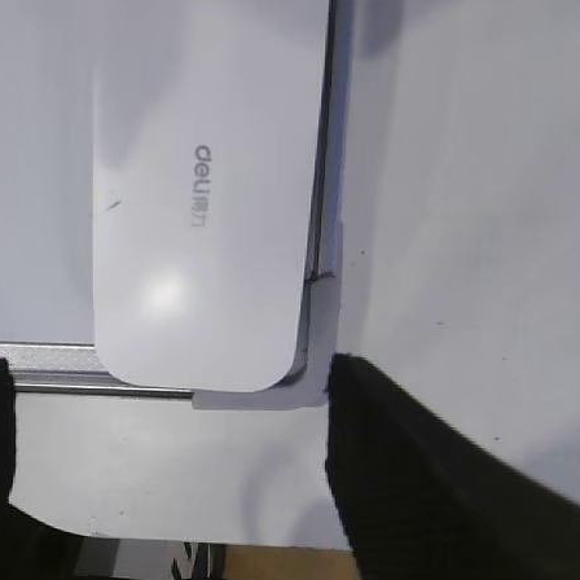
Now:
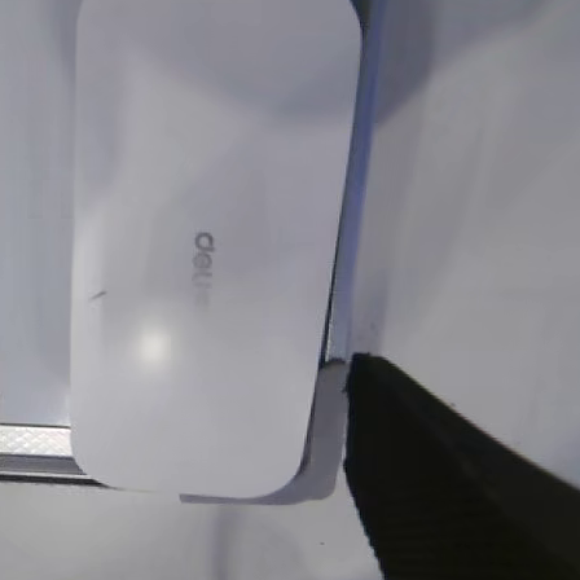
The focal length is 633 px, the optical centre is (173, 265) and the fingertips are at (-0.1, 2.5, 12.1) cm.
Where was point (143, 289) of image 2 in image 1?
[151, 202]
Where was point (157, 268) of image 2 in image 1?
[163, 179]
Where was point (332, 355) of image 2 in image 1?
[322, 270]
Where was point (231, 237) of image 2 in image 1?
[224, 153]
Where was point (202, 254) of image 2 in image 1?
[201, 164]
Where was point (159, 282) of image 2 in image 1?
[165, 194]
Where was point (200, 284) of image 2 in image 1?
[200, 192]
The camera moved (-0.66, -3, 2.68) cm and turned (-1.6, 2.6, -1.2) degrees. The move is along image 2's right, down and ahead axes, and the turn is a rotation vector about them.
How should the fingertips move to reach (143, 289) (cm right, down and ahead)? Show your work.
Match in image 1: (151, 202)
Lens distortion: small
Without the rotation = (151, 202) rotated by (1.6, -2.6, 1.2) degrees = (124, 183)
Disparity in y = 183 - 289 = -106 px
Pixels from centre = 183 - 265 = -82 px
Depth = (focal length * move down - pixels from centre * move ahead) / disparity = (633 * (-3) - (-82) * 2.68) / (-106) = (-1899 - (-219.76)) / (-106) = -1679.24 / (-106) = 15.8 cm
Right of the camera = (x - centre x) * depth / focal length = (143 - 173) * 15.8 / 633 = -0.7 cm
Down from the camera = (y - centre y) * depth / focal length = (289 - 265) * 15.8 / 633 = 0.6 cm
From the fingertips = (right, down, depth) - fingertips = (-0.7, 0.6, 15.8) - (-0.1, 2.5, 12.1) = (-0.6, -1.9, 3.7) cm
Between the fingers? no
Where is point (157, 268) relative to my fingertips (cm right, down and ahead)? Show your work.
Match in image 1: (163, 179)
Lens distortion: small
Without the rotation = (163, 179) rotated by (1.6, -2.6, 1.2) degrees = (136, 160)
Disparity in y = 160 - 268 = -108 px
Pixels from centre = 160 - 265 = -105 px
Depth = (focal length * move down - pixels from centre * move ahead) / disparity = (633 * (-3) - (-105) * 2.68) / (-108) = (-1899 - (-281.4)) / (-108) = -1617.6 / (-108) = 15.0 cm
Right of the camera = (x - centre x) * depth / focal length = (157 - 173) * 15.0 / 633 = -0.4 cm
Down from the camera = (y - centre y) * depth / focal length = (268 - 265) * 15.0 / 633 = 0.1 cm
From the fingertips = (right, down, depth) - fingertips = (-0.4, 0.1, 15.0) - (-0.1, 2.5, 12.1) = (-0.3, -2.4, 2.9) cm
Between the fingers? no
